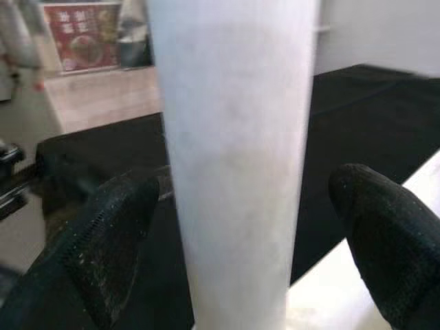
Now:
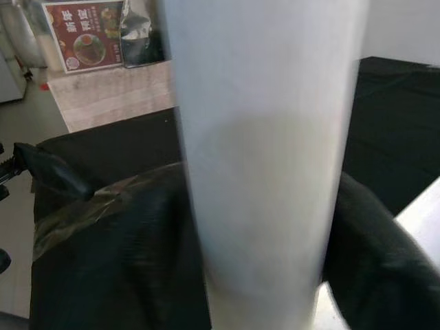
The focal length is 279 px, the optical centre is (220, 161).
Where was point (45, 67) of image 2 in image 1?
[41, 67]
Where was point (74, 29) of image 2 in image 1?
[71, 31]
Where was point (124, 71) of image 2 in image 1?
[121, 73]
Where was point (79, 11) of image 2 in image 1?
[77, 12]
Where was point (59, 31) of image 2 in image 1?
[56, 32]
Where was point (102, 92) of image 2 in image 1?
[98, 93]
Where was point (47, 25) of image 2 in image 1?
[43, 26]
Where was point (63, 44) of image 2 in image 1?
[60, 45]
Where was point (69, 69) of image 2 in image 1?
[65, 69]
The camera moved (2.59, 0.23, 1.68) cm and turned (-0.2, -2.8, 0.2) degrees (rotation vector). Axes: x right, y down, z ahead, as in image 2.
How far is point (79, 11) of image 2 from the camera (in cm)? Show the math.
Match in image 1: (77, 12)
Lens distortion: small
Corrected for the turn = (77, 12) rotated by (0.2, 2.8, -0.2) degrees = (93, 15)
Shift in x = 93 − 79 = 14 px
Pixels from centre = 93 − 220 = -127 px
Depth = (focal length × move right − pixels from centre × move ahead) ÷ shift = (279 × 2.59 − (-127) × 1.68) ÷ 14 = (722.61 − (-213.36)) ÷ 14 = 935.97 ÷ 14 = 66.9 cm
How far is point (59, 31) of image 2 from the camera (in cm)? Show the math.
Match in image 1: (56, 32)
Lens distortion: small
Corrected for the turn = (56, 32) rotated by (0.2, 2.8, -0.2) degrees = (73, 35)
Shift in x = 73 − 59 = 14 px
Pixels from centre = 73 − 220 = -147 px
Depth = (focal length × move right − pixels from centre × move ahead) ÷ shift = (279 × 2.59 − (-147) × 1.68) ÷ 14 = (722.61 − (-246.96)) ÷ 14 = 969.57 ÷ 14 = 69.3 cm
